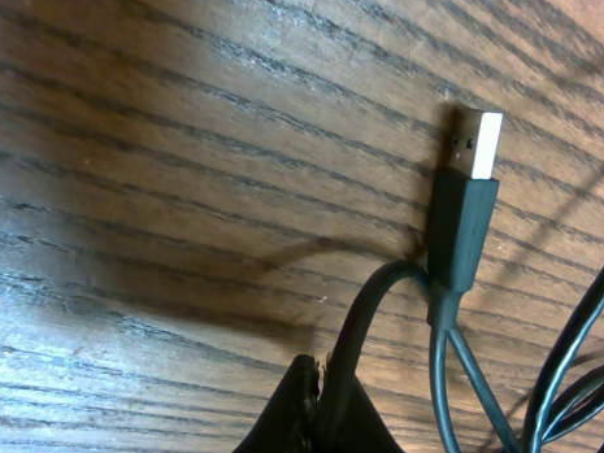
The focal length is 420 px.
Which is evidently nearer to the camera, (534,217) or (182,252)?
(182,252)

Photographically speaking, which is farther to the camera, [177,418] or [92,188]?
[177,418]

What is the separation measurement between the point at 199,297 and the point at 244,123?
0.122 feet

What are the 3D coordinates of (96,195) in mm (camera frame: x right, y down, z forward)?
(-35, -5, 74)

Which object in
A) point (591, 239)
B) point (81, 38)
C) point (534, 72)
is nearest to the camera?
point (81, 38)

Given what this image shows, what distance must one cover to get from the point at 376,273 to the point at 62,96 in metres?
0.069

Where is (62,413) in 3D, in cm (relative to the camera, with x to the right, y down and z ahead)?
(-5.0, 3.9, 9.1)

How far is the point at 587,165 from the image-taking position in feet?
0.355

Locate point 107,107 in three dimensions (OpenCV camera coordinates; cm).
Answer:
(-3.1, -1.9, 6.9)

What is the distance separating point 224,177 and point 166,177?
1.0cm

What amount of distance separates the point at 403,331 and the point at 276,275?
0.043 m

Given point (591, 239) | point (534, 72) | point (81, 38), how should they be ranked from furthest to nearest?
point (591, 239), point (534, 72), point (81, 38)

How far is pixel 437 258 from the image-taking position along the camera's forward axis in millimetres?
98

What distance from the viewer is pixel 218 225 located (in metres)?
0.083

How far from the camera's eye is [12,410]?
0.285ft

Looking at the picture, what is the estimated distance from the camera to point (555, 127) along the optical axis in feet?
0.326

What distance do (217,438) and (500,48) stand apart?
0.371 feet

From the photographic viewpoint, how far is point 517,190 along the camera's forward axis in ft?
0.340

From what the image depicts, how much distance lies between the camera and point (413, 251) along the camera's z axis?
101 millimetres

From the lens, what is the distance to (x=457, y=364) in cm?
12.6

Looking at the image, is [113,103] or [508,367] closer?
[113,103]

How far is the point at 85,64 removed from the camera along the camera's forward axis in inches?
2.58
